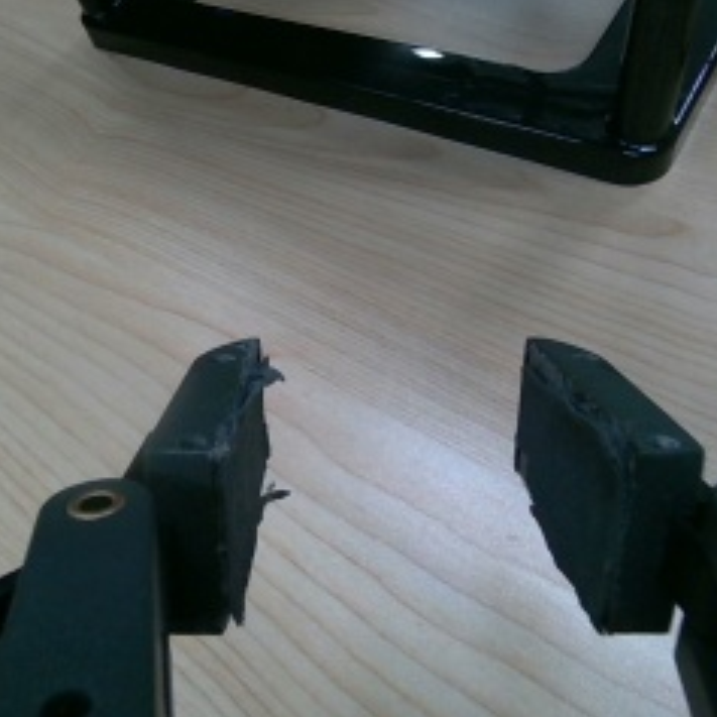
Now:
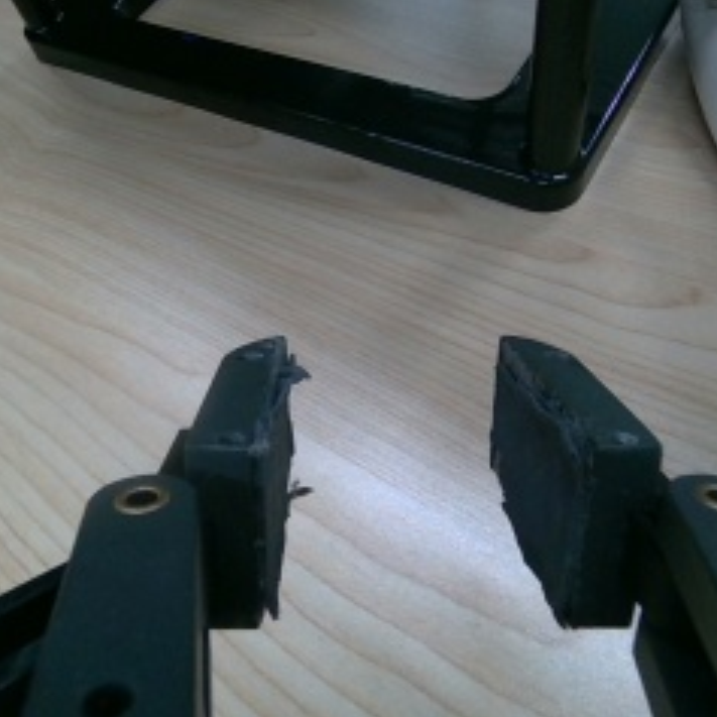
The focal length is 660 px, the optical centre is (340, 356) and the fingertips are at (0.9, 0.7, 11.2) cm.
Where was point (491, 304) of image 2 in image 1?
[580, 280]
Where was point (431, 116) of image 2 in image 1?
[508, 90]
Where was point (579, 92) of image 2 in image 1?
[677, 60]
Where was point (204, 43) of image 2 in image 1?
[263, 23]
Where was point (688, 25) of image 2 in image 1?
out of view
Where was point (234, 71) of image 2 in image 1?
[297, 49]
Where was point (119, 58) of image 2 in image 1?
[177, 41]
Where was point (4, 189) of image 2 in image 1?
[67, 175]
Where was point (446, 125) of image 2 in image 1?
[524, 99]
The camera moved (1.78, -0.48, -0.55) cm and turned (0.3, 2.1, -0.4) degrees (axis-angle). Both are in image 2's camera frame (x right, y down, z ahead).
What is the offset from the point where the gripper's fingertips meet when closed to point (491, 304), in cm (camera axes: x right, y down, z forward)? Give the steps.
In image 1: (580, 280)
Lens distortion: small
Corrected for the turn = (580, 280) rotated by (-0.3, -2.1, 0.4) degrees = (553, 286)
Disparity in x = 553 - 491 = 62 px
Pixels from centre = 553 - 340 = 213 px
Depth = (focal length * move right - pixels from centre * move ahead) / disparity = (660 * 1.78 - 213 * (-0.55)) / 62 = (1174.8 - (-117.15)) / 62 = 1291.95 / 62 = 20.8 cm
Right of the camera = (x - centre x) * depth / focal length = (491 - 340) * 20.8 / 660 = 4.8 cm
Down from the camera = (y - centre y) * depth / focal length = (304 - 356) * 20.8 / 660 = -1.6 cm
From the fingertips = (right, down, depth) - fingertips = (4.8, -1.6, 20.8) - (0.9, 0.7, 11.2) = (3.9, -2.3, 9.6) cm
Between the fingers? no
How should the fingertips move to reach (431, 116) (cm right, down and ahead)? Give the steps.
In image 1: (508, 90)
Lens distortion: small
Corrected for the turn = (508, 90) rotated by (-0.3, -2.1, 0.4) degrees = (484, 97)
Disparity in x = 484 - 431 = 53 px
Pixels from centre = 484 - 340 = 144 px
Depth = (focal length * move right - pixels from centre * move ahead) / disparity = (660 * 1.78 - 144 * (-0.55)) / 53 = (1174.8 - (-79.2)) / 53 = 1254 / 53 = 23.7 cm
Right of the camera = (x - centre x) * depth / focal length = (431 - 340) * 23.7 / 660 = 3.3 cm
Down from the camera = (y - centre y) * depth / focal length = (116 - 356) * 23.7 / 660 = -8.6 cm
From the fingertips = (right, down, depth) - fingertips = (3.3, -8.6, 23.7) - (0.9, 0.7, 11.2) = (2.4, -9.3, 12.5) cm
Between the fingers? no
